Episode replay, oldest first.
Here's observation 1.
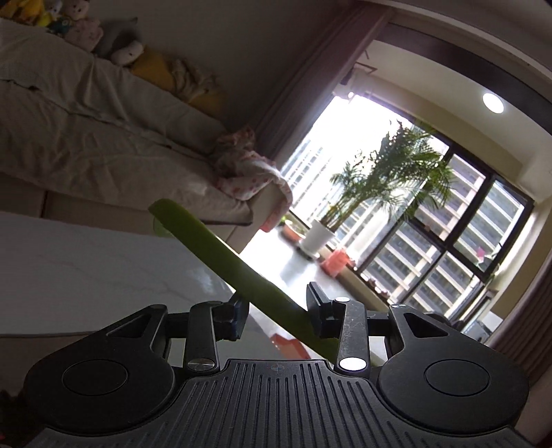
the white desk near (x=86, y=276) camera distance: 43.7 centimetres
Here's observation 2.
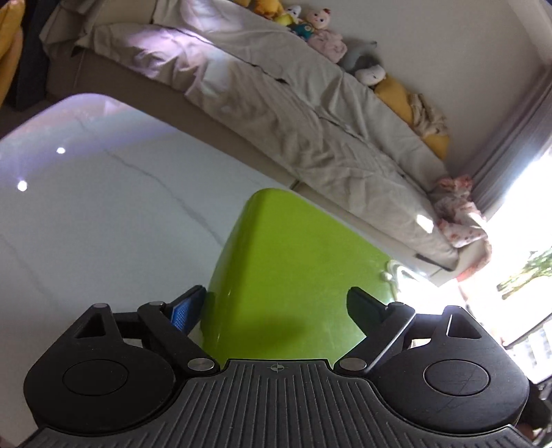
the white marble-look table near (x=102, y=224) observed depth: 28.4 centimetres
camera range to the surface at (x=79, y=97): 39.1 centimetres
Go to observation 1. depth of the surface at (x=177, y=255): 73.6 centimetres
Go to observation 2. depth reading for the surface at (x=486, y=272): 225.1 centimetres
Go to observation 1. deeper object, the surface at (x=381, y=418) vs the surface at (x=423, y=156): The surface at (x=423, y=156)
